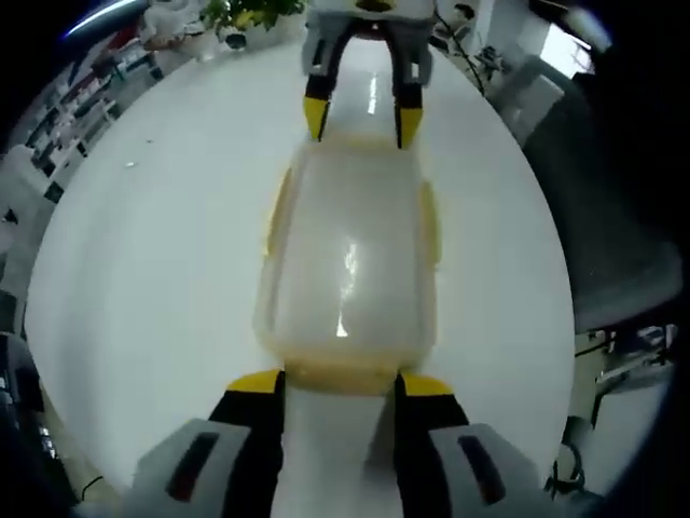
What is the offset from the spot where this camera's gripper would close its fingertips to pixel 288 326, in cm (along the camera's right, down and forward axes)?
(-3.2, -1.3, 1.2)

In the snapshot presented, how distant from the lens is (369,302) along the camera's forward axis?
0.463ft

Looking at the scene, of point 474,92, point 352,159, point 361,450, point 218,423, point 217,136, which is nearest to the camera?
point 218,423

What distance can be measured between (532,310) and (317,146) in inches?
9.56

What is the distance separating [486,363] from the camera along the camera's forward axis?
0.406 ft

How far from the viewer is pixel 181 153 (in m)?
0.213

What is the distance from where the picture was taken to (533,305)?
0.137 m

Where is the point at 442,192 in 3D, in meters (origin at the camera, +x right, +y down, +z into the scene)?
(0.086, -0.064, 0.177)

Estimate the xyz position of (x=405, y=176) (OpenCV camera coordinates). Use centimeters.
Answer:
(5.4, -7.8, 18.1)

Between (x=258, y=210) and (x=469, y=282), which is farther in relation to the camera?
(x=258, y=210)

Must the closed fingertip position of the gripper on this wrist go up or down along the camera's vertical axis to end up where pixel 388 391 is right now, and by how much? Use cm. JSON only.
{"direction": "down", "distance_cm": 2.4}

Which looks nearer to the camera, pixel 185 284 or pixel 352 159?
pixel 185 284

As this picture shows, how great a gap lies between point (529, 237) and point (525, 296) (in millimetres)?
62

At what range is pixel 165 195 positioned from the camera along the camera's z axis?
0.186 m

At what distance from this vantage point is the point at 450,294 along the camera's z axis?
5.64 inches

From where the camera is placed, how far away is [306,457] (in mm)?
104

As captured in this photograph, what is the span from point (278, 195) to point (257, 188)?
0.025m

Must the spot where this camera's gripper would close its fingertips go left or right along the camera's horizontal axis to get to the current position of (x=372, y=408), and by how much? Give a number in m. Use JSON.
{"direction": "right", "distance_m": 0.020}

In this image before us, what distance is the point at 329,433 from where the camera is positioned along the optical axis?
4.37 inches

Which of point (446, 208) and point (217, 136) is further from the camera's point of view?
point (217, 136)

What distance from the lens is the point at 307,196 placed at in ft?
0.568

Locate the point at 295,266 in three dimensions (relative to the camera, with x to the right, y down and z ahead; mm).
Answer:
(-32, -1, 152)

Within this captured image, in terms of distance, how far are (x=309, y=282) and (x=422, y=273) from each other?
7.5cm

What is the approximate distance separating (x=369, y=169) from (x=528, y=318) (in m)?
0.184

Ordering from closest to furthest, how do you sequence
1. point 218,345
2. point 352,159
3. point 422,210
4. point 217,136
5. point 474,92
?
1. point 218,345
2. point 422,210
3. point 352,159
4. point 217,136
5. point 474,92

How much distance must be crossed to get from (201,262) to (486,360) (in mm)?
223

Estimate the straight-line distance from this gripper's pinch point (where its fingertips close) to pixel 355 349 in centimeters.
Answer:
1.2
